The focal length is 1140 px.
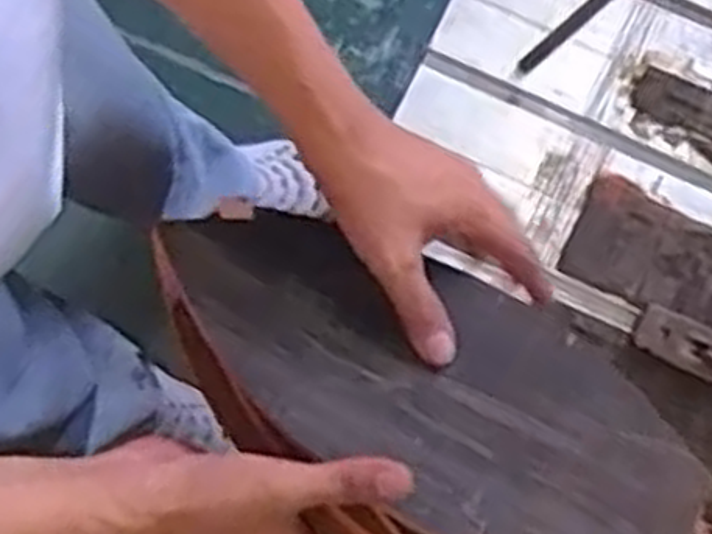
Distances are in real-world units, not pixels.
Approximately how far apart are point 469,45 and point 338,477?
324 mm

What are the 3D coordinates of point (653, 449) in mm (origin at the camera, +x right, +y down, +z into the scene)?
(146, 89, 554)

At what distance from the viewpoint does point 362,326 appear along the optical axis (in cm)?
57.0

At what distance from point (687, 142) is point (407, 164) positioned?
248mm

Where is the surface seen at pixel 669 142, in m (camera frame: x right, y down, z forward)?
(0.199, -0.079, 0.707)

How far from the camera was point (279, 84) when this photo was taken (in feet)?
1.711

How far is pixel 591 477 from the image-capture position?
21.58 inches

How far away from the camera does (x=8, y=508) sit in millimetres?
501

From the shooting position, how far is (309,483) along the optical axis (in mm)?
516

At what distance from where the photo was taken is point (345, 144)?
52.8cm

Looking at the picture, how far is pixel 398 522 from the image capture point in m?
0.541

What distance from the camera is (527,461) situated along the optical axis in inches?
21.62

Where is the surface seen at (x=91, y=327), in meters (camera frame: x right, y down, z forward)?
(-0.283, 0.064, 1.253)

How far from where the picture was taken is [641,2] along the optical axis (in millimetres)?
721
